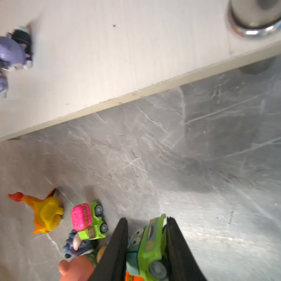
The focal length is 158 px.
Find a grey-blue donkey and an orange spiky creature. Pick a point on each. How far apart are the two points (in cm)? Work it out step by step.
Grey-blue donkey: at (78, 245), depth ≈ 21.8 cm
Orange spiky creature: at (44, 211), depth ≈ 24.6 cm
Offset in the image plane ≈ 7.2 cm
Depth offset = 24.6 - 21.8 = 2.8 cm
Straight-line distance = sqrt(offset in the image plane^2 + depth offset^2) = sqrt(7.2^2 + 2.8^2) = 7.7 cm
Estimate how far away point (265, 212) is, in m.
0.129
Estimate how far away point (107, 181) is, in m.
0.222
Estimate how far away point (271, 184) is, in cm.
12.7
